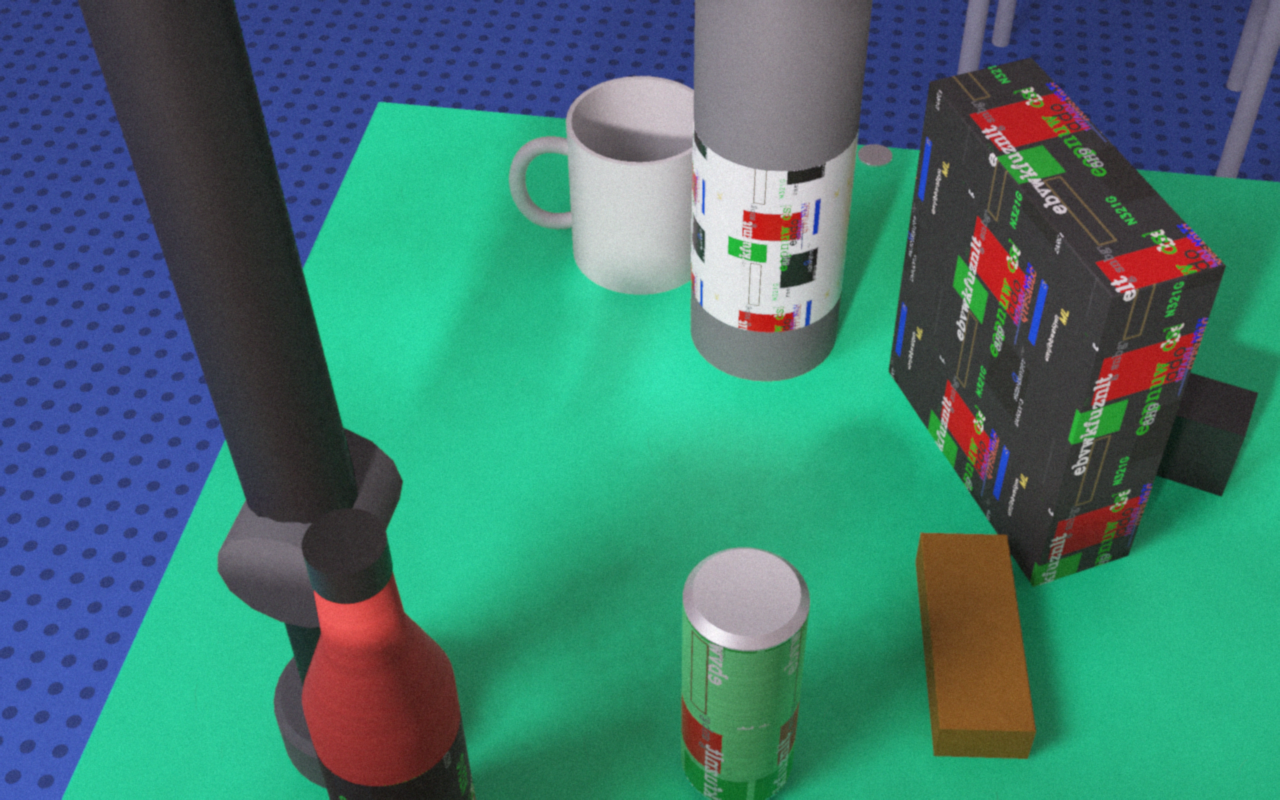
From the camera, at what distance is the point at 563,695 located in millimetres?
795

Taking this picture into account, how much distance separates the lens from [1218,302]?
98.2cm

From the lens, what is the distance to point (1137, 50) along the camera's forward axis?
8.740 ft

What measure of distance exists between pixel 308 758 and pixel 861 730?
26.2 cm

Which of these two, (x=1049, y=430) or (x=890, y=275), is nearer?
(x=1049, y=430)

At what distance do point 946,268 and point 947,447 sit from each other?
11.2 centimetres

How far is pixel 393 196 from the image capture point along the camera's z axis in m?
1.061

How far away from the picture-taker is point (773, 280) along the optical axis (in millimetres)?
883

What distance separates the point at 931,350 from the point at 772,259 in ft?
0.328

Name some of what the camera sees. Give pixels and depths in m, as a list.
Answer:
- box (1045, 316): 0.747 m
- block (973, 647): 0.781 m

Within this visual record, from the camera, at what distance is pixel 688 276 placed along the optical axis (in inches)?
39.26

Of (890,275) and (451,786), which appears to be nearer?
(451,786)

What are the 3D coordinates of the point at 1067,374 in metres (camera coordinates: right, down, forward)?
(0.196, -0.012, 0.741)

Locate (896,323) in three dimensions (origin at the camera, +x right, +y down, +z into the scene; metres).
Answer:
(0.145, -0.043, 0.914)

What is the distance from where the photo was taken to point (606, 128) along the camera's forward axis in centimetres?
99.7

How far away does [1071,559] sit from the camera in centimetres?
83.0

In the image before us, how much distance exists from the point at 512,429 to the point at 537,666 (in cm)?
16.2

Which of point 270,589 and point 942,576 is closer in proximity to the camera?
point 270,589
